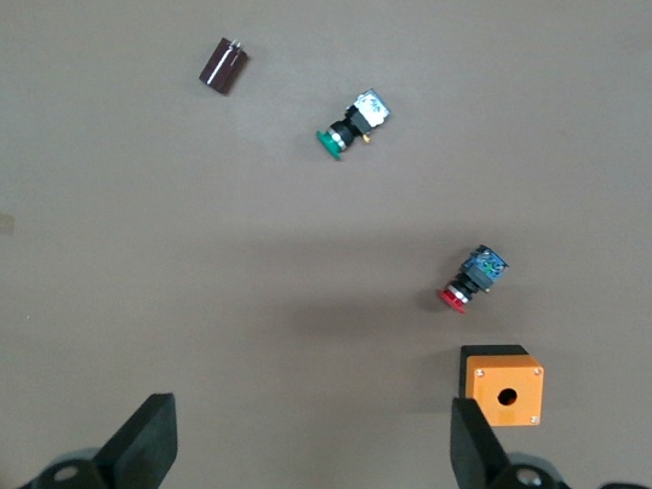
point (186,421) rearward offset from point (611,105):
9cm
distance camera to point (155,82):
52cm
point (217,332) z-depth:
58cm
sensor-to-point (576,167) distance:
52cm
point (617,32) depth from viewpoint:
49cm
